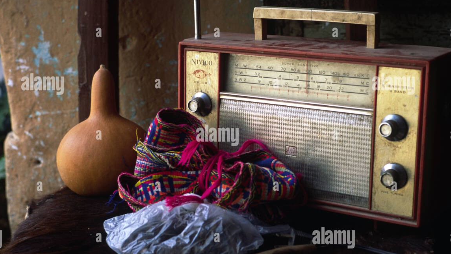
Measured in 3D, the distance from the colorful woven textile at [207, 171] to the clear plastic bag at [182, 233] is eight centimetres.
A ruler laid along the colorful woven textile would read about eighteen centimetres.
